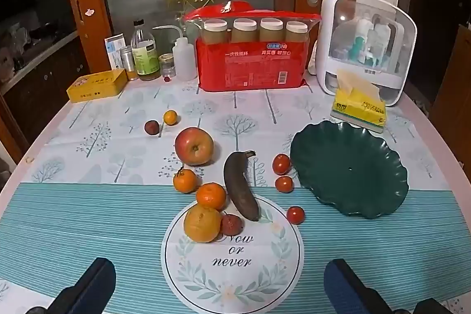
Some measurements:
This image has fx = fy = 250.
Project the centers of the yellow tissue pack and the red apple onto the image's horizontal axis. Which end of the resulting interval, right or left, comes from the red apple? Answer: left
If I'm facing the camera, should I look to my right or left of the dark overripe banana to find the yellow tissue pack? Answer: left
Could the gripper sweep through the whole right half of the photo and hit the dark green scalloped plate seen at (375, 195)? Answer: yes
Suppose two grippers wait at opposite side edges of the image. Which one, right or left, has the shorter reach to the dark green scalloped plate seen at (375, 195)? Answer: right
Where would the yellow tin seen at (98, 85) land, top or bottom, once the image is given a quarter-turn counterclockwise? Answer: bottom
